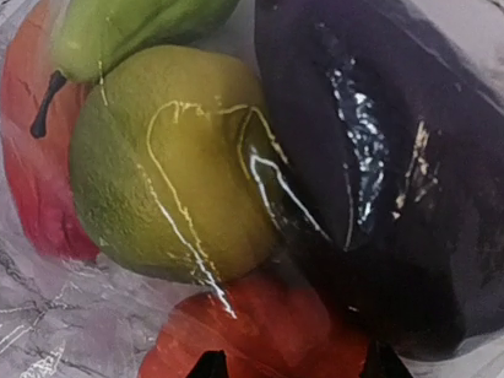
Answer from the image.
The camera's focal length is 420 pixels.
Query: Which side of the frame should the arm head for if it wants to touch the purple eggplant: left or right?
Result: right
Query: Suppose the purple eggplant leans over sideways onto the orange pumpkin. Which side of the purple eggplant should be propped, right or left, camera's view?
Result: left
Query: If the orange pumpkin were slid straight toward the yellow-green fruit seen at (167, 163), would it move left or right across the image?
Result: left
